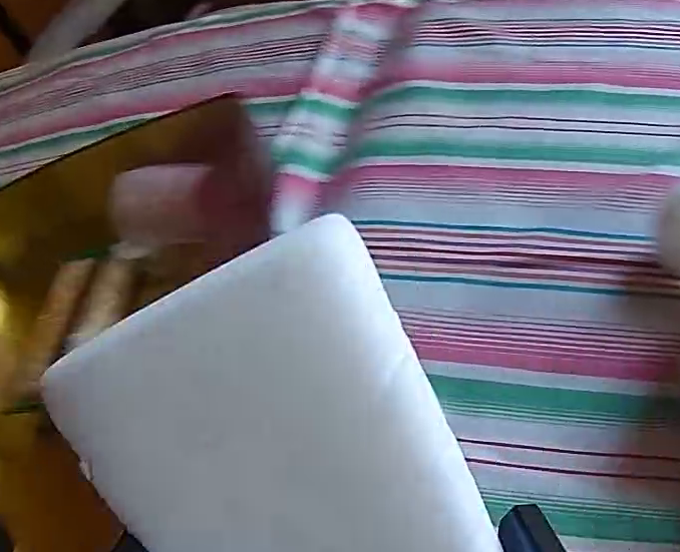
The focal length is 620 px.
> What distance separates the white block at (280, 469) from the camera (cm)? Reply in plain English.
In camera coordinates, the white block at (280, 469) has a depth of 8.5 centimeters.
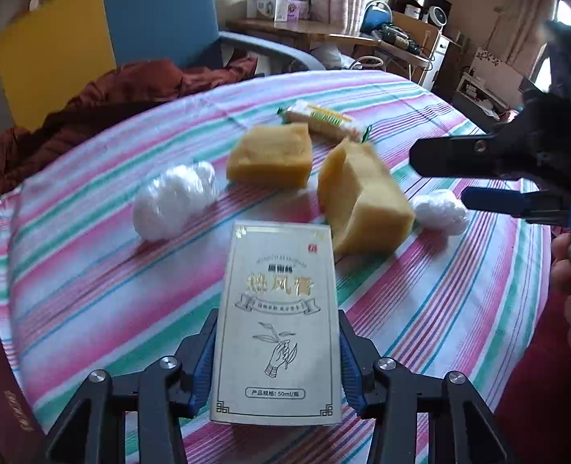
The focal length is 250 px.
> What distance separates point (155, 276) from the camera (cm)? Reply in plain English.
In camera coordinates, point (155, 276) has a depth of 15.3 centimeters.
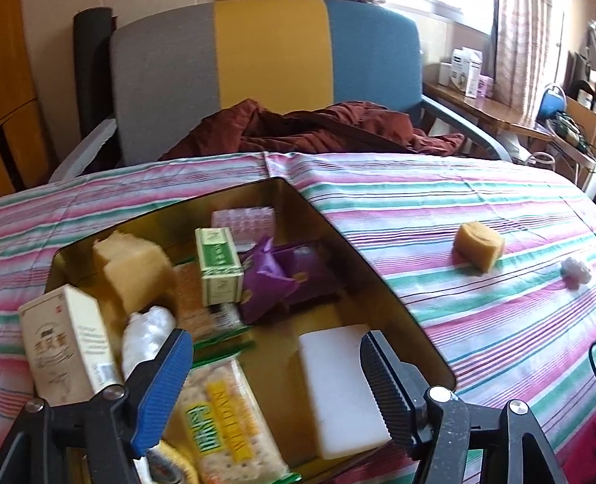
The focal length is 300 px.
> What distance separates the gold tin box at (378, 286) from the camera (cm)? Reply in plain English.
In camera coordinates, the gold tin box at (378, 286) has a depth of 21.9 centimeters.
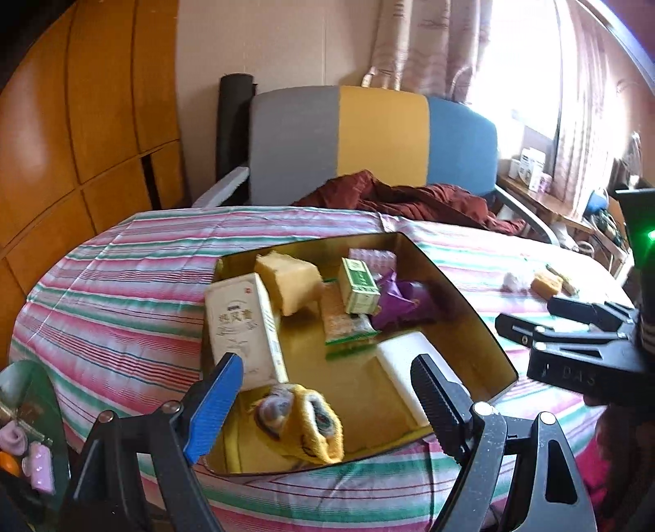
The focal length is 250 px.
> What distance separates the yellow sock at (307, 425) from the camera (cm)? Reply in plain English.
In camera coordinates, the yellow sock at (307, 425) has a depth of 15.1 centimeters.
